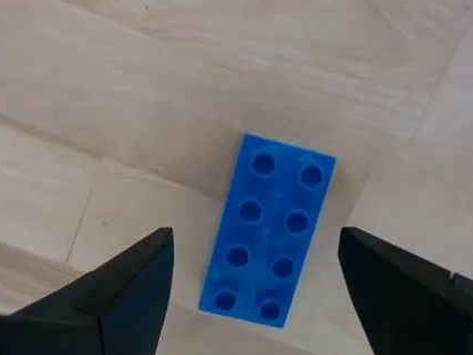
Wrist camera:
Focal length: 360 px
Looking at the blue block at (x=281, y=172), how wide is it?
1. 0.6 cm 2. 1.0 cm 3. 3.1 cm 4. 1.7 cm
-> 3.
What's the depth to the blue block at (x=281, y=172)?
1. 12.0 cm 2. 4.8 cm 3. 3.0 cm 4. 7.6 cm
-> 1.
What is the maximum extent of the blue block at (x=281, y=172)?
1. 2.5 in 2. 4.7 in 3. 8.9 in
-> 1.
